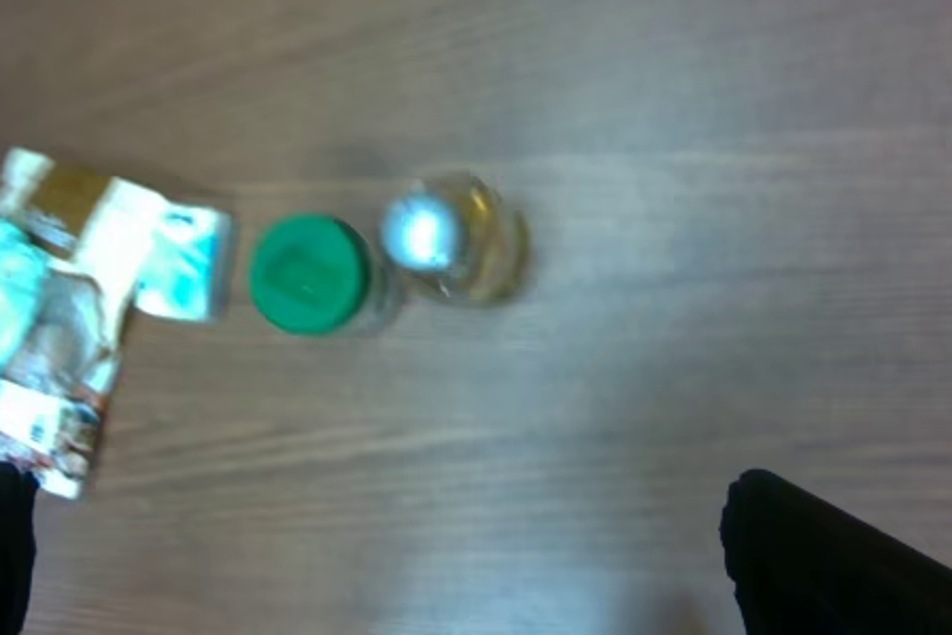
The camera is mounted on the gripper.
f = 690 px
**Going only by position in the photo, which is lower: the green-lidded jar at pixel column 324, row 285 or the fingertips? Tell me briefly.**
The fingertips are lower in the photo.

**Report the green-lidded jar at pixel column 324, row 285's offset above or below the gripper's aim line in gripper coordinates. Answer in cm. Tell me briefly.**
You'd move 9.8 centimeters down.

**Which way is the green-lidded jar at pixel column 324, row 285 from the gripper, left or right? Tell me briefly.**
Looks like left.

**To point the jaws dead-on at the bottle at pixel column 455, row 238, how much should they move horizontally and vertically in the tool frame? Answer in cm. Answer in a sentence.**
It's 2.2 centimeters right and 3.8 centimeters down in the gripper's frame.

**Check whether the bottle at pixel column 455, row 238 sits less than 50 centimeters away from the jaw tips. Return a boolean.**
True

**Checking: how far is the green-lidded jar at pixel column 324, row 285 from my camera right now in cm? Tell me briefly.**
It's about 36.5 centimeters away.

